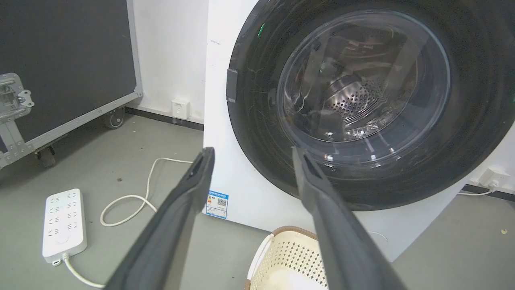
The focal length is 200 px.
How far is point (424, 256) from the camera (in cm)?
64.0
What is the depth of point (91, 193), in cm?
68.4
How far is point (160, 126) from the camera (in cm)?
115.1
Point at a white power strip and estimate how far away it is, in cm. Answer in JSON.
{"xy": [64, 226], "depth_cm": 53.6}
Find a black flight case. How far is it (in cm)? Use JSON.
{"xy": [60, 60], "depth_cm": 64.2}
